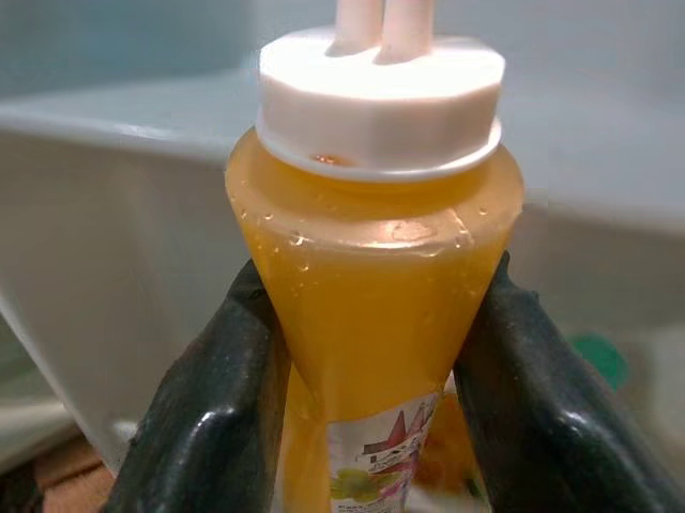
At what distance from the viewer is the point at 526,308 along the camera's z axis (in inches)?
2.60

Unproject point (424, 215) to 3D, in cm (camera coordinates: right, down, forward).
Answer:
(1.1, -0.5, 5.8)

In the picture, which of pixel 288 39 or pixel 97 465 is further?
pixel 97 465

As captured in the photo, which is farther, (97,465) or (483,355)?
(97,465)

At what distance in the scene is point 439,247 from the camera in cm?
5.6

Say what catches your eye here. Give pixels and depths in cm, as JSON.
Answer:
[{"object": "bottle", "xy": [375, 257], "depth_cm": 5.5}]

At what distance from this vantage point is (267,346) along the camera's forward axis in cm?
6.3

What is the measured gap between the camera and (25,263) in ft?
0.658

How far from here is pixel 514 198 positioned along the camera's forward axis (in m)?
0.072

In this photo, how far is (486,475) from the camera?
7.6cm

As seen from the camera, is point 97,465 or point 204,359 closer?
point 204,359

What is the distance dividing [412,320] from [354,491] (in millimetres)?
64

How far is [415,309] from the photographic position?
0.061 m

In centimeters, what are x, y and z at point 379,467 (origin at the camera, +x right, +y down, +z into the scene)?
(0.9, 4.9, 9.8)

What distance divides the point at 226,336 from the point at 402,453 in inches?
2.26

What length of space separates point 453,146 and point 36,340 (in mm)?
244

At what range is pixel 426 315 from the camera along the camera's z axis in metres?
0.063

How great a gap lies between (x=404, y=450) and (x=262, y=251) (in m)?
0.062
